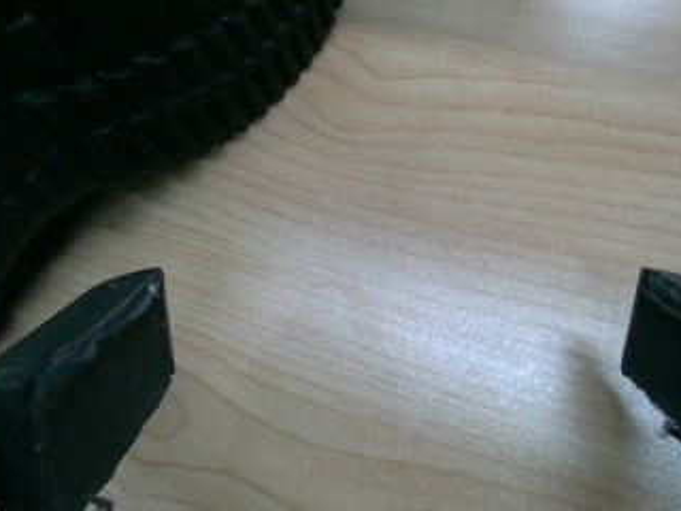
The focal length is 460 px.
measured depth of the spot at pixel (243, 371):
11.5 centimeters
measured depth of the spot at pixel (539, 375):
10.5 centimeters
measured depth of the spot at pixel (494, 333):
11.1 centimeters
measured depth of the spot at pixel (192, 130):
13.6 centimeters
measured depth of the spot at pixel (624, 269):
11.3 centimeters
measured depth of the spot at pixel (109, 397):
6.6 centimeters
